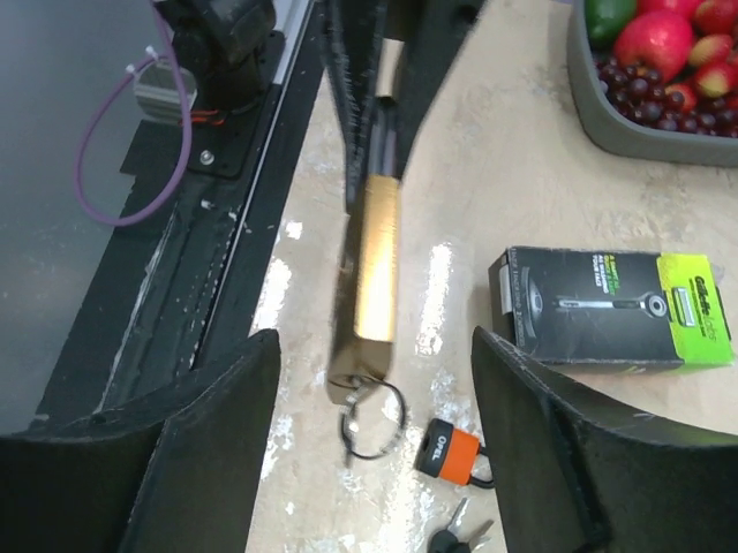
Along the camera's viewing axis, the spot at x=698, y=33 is 51 cm out.
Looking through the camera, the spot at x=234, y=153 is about 46 cm away.
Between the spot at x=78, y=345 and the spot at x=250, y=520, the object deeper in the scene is the spot at x=78, y=345.
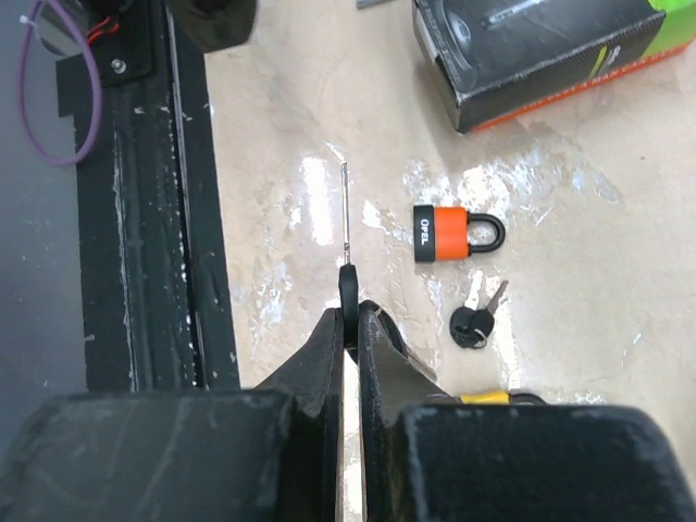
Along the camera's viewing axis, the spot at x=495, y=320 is 34 cm out.
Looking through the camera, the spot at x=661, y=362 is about 31 cm away.
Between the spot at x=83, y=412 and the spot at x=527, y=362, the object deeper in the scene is the spot at x=527, y=362.
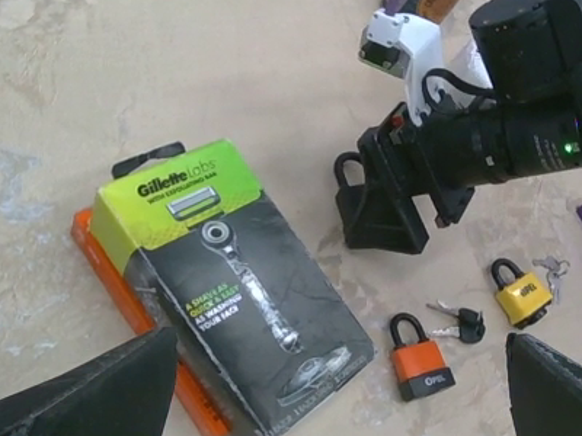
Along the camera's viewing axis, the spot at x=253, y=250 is 37 cm out.
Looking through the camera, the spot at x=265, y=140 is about 52 cm away.
